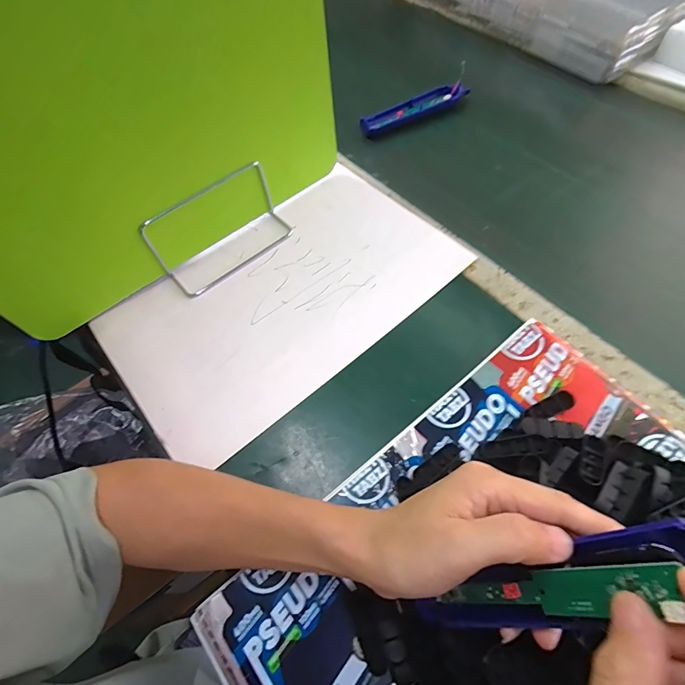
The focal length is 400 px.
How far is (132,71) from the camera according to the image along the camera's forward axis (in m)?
0.230

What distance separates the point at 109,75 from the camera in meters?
0.210

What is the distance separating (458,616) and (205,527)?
0.548 ft

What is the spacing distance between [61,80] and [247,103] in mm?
235

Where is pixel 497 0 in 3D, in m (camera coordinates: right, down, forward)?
(0.259, -0.574, 0.665)

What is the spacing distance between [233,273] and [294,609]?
0.339m

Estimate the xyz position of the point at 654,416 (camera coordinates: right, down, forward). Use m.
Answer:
(0.262, 0.062, 0.334)

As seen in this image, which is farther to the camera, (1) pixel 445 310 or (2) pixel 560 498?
(1) pixel 445 310

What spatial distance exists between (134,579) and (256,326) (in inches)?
22.81

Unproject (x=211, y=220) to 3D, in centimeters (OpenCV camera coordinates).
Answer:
(-15.1, -14.1, 45.7)

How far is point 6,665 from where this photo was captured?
0.726ft

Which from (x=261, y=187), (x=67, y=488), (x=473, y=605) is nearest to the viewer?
(x=473, y=605)

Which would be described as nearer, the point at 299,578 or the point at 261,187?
the point at 299,578

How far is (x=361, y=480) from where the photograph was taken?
1.071ft

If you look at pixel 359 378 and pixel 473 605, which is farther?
pixel 359 378

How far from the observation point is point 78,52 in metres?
0.167

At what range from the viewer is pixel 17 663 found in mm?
228

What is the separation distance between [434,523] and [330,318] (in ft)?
0.832

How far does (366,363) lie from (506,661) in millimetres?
241

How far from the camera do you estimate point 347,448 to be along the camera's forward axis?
0.350 metres

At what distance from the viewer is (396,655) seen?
0.247 metres

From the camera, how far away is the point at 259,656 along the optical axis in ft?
0.881

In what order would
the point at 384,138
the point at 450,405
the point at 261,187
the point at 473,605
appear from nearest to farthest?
the point at 473,605 < the point at 450,405 < the point at 261,187 < the point at 384,138
